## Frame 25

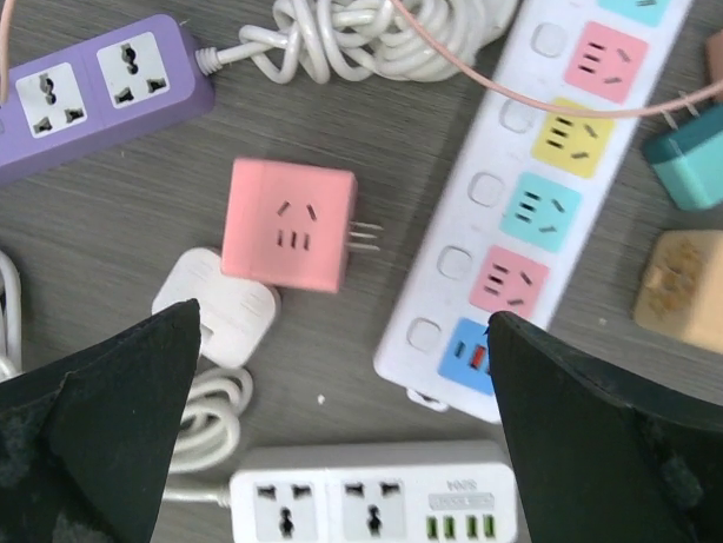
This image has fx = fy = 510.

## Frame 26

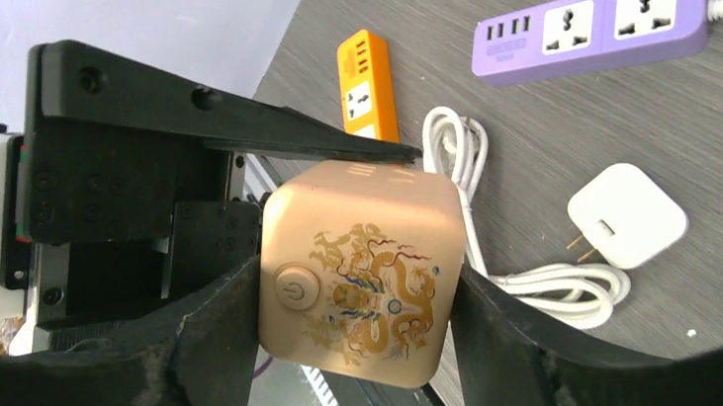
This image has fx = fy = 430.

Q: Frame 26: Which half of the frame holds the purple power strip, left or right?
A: Right
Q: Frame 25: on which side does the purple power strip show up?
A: Left
